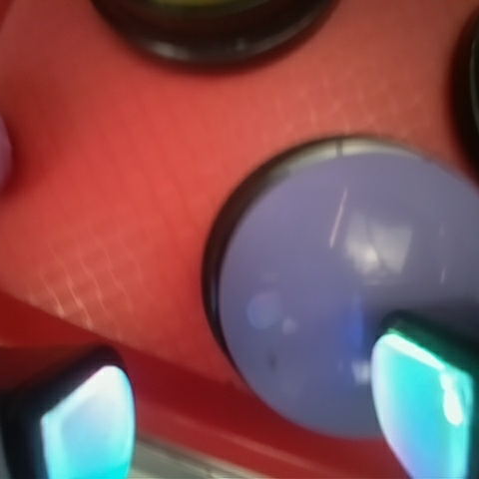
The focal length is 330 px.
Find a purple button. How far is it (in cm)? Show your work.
Position in the image: (356, 230)
Endpoints: (244, 376), (446, 171)
Span in pixels = sqrt((446 - 244)**2 + (376 - 171)**2) = 288 px
Actual span ~ 6.5 cm
Distance from the camera = focal length * actual span / span in pixels = 330 * 6.5 / 288 = 7.4 cm
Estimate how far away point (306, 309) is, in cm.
7.2
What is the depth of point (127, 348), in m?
0.111
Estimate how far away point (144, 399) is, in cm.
10.0
